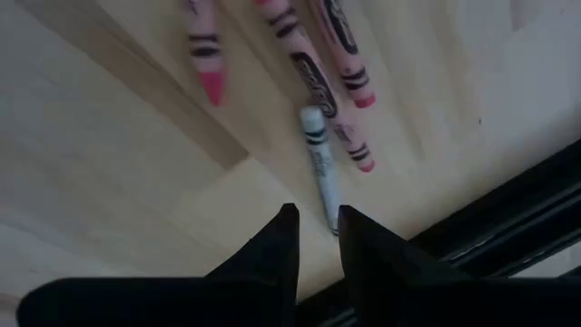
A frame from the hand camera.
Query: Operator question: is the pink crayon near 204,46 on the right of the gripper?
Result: No.
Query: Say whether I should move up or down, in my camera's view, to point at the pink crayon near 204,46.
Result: up
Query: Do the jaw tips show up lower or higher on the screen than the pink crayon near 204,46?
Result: Lower.
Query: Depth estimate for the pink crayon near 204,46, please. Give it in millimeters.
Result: 95
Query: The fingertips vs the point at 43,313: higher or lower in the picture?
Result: Higher.
